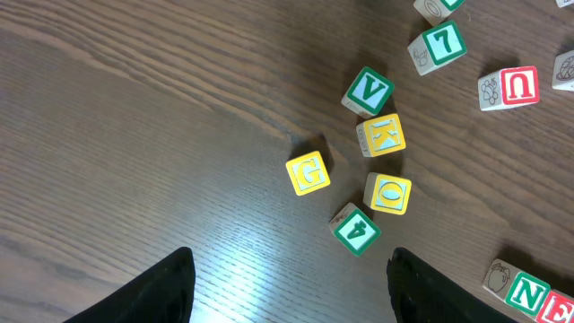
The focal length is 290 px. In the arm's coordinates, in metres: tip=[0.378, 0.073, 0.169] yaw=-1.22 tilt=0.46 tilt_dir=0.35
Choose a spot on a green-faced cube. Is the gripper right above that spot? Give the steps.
Green-faced cube: pixel (368, 94)
Going straight down, the gripper lands at: (287, 199)
Offset right in the picture ≈ 0.065 m
Offset up in the picture ≈ 0.090 m
Picture right, in the arm's axes = (cos(yaw), sin(yaw)) = (cos(-1.22), sin(-1.22)) = (0.344, -0.939)
Picture up, in the arm's axes = (-sin(yaw), cos(yaw)) = (0.939, 0.344)
Move = offset right × picture right + offset up × picture up = 0.065 × (0.344, -0.939) + 0.090 × (0.939, 0.344) = (0.107, -0.030) m
New position = tip + move = (0.378, 0.073) + (0.107, -0.030) = (0.485, 0.043) m
Length of the move = √(0.107² + (-0.030)²) = 0.111 m
Lined up (within 0.02 m)? 0.111 ≥ 0.02, so no
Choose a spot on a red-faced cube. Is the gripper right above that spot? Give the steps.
Red-faced cube: pixel (508, 90)
Going straight down, the gripper lands at: (287, 199)
Offset right in the picture ≈ 0.181 m
Offset up in the picture ≈ 0.095 m
Picture right, in the arm's axes = (cos(yaw), sin(yaw)) = (cos(-1.22), sin(-1.22)) = (0.344, -0.939)
Picture up, in the arm's axes = (-sin(yaw), cos(yaw)) = (0.939, 0.344)
Move = offset right × picture right + offset up × picture up = 0.181 × (0.344, -0.939) + 0.095 × (0.939, 0.344) = (0.151, -0.137) m
New position = tip + move = (0.378, 0.073) + (0.151, -0.137) = (0.529, -0.064) m
Length of the move = √(0.151² + (-0.137)²) = 0.204 m
Lined up (within 0.02 m)? 0.204 ≥ 0.02, so no
